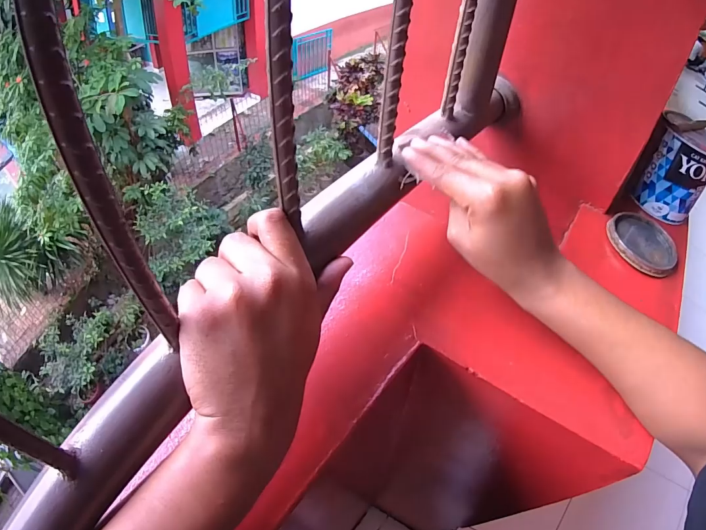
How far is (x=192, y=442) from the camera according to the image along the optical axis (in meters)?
0.19

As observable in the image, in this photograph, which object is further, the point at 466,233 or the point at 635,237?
the point at 635,237

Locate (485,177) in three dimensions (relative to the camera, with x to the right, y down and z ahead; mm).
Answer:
(92, -63, 272)

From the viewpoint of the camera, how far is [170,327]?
0.637 feet

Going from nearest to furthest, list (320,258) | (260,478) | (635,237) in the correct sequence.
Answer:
(260,478)
(320,258)
(635,237)

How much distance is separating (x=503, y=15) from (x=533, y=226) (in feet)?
0.67

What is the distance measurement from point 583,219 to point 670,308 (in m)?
0.15

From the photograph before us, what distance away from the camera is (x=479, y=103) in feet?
1.23

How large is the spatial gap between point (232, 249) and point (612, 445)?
1.043 feet

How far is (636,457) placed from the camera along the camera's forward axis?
9.48 inches

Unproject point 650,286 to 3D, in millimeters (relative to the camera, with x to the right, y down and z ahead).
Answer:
(326, 19, 360)

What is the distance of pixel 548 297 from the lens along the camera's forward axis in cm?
27.6

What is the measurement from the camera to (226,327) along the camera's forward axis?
0.20 metres

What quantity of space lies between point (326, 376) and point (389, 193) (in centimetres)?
14.6

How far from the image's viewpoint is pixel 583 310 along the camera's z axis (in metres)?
0.26

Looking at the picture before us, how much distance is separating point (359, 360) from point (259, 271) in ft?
0.43

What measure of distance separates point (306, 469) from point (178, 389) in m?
0.11

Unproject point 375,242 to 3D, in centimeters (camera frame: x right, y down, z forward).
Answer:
(2.2, -2.1, 39.1)

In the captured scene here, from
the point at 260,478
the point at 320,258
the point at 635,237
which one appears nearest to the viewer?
the point at 260,478

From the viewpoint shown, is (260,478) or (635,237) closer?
(260,478)

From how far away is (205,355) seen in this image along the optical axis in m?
0.19

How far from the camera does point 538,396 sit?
0.937 ft
